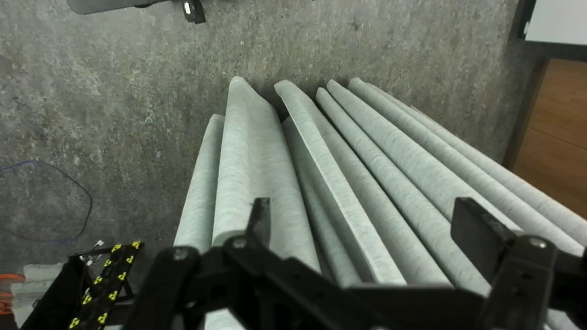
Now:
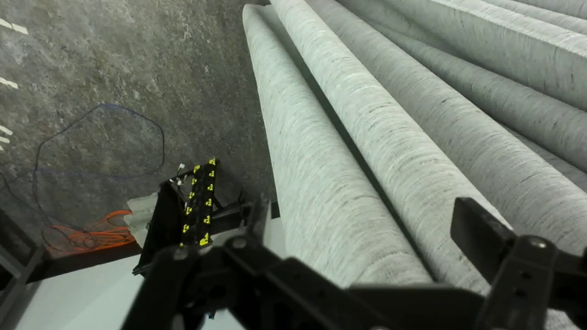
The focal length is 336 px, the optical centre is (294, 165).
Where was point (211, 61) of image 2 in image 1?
[165, 148]
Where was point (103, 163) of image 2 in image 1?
[12, 219]
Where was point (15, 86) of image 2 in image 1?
out of view
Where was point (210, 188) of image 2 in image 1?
[121, 276]
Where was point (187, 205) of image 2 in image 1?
[88, 291]
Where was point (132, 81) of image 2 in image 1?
[77, 146]
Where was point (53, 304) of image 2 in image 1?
out of view
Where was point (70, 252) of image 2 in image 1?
out of view
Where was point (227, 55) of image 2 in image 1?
[183, 147]
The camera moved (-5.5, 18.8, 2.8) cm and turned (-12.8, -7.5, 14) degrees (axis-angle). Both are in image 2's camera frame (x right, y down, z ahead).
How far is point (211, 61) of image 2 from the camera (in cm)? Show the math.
Same point in image 1: (165, 148)
Lens distortion: small
Without the rotation = (165, 148) rotated by (12.8, 7.5, -14) degrees = (201, 100)
Shift in y = 100 − 61 = 39 px
Pixels from centre = 100 − 165 = -65 px
Depth = (focal length × move down − pixels from centre × move ahead) ÷ shift = (336 × 18.8 − (-65) × 2.8) ÷ 39 = (6316.8 − (-182)) ÷ 39 = 6498.8 ÷ 39 = 166.6 cm
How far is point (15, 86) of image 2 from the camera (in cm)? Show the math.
Same point in image 1: out of view, so can't triangulate
Depth by eye ≈ 160.1 cm
